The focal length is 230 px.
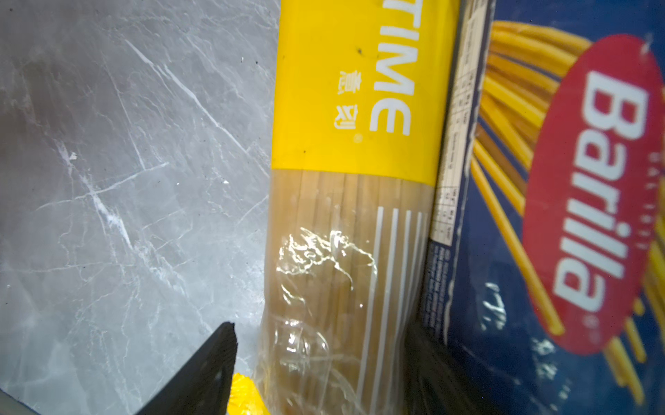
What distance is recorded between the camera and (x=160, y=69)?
0.150 meters

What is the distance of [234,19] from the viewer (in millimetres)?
137

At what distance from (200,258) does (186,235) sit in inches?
0.67

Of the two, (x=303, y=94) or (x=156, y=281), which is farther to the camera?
(x=156, y=281)

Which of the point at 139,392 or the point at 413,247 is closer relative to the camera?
the point at 413,247

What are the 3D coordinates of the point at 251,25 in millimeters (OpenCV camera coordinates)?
(-49, -102, 135)

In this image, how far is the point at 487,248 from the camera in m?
0.076

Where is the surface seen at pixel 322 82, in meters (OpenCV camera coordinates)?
(-0.004, -0.049, 0.095)

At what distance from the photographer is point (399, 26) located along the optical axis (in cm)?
8.8

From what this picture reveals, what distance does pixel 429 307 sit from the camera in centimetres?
9.1

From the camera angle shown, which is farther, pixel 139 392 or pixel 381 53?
pixel 139 392

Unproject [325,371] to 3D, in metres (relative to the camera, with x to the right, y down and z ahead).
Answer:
(-0.003, 0.059, 0.091)

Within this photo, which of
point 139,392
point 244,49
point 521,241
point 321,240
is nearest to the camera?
point 521,241

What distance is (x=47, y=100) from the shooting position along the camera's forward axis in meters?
0.175

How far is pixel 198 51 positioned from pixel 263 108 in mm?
60

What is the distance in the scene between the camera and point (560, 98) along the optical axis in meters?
0.069

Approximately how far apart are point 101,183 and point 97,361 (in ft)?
0.401

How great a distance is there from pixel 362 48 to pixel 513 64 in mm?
50

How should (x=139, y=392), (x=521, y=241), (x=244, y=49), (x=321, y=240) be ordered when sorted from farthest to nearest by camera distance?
(x=139, y=392), (x=244, y=49), (x=321, y=240), (x=521, y=241)

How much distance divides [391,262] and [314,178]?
0.043 metres

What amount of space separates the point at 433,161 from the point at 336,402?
9.4 centimetres

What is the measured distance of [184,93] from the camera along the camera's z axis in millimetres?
146

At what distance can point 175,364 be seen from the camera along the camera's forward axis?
15.2cm
